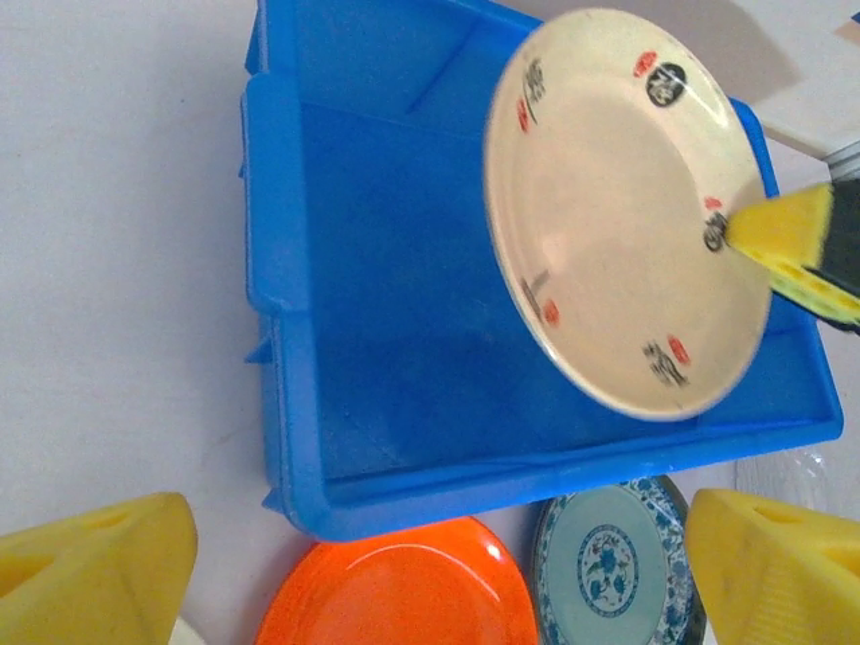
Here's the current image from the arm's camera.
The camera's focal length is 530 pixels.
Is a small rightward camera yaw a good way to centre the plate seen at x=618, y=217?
Yes.

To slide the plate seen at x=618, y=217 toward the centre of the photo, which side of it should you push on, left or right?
Right.

